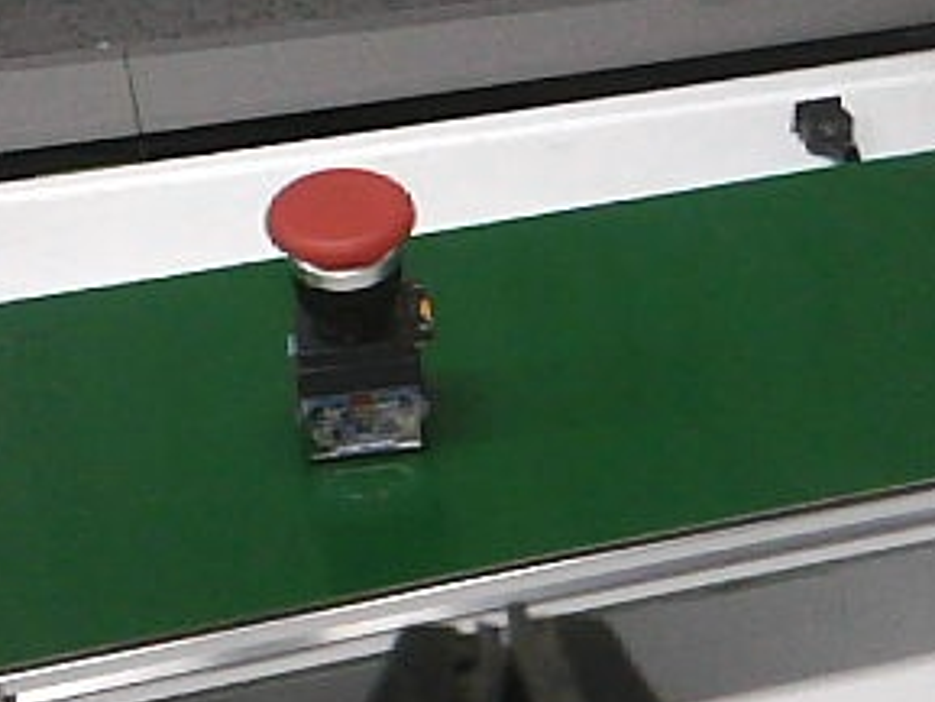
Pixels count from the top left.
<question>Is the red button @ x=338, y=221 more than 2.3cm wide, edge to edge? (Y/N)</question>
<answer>Y</answer>
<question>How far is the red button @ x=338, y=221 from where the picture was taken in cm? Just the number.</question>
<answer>39.2</answer>
